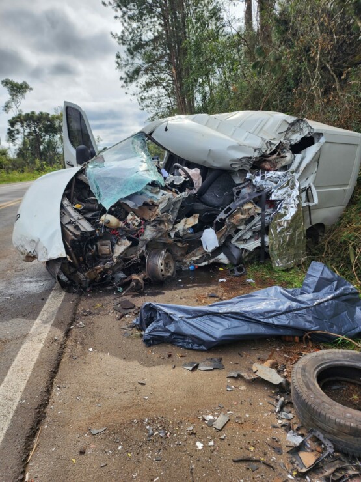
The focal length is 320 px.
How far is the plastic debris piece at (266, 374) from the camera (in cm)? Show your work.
Edge pixels: (252, 366), (284, 381)
Physical span ≈ 26.3 cm
Span in the image = √((284 - 252)² + (381 - 366)²) = 35 px
Depth = focal length × physical span / span in the image = 320 × 26.3 / 35 = 240.5 cm
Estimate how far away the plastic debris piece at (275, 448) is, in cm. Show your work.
Edge pixels: (268, 440), (282, 453)
Physical span ≈ 10.8 cm
Span in the image = √((282 - 268)² + (453 - 440)²) = 19 px
Depth = focal length × physical span / span in the image = 320 × 10.8 / 19 = 181.9 cm
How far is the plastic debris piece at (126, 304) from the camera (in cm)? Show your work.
Edge pixels: (119, 305), (135, 306)
Physical span ≈ 18.0 cm
Span in the image = √((135 - 119)² + (306 - 305)²) = 16 px
Depth = focal length × physical span / span in the image = 320 × 18.0 / 16 = 360.0 cm
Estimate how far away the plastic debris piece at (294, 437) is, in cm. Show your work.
Edge pixels: (286, 433), (300, 443)
Physical span ≈ 9.5 cm
Span in the image = √((300 - 286)² + (443 - 433)²) = 17 px
Depth = focal length × physical span / span in the image = 320 × 9.5 / 17 = 178.8 cm
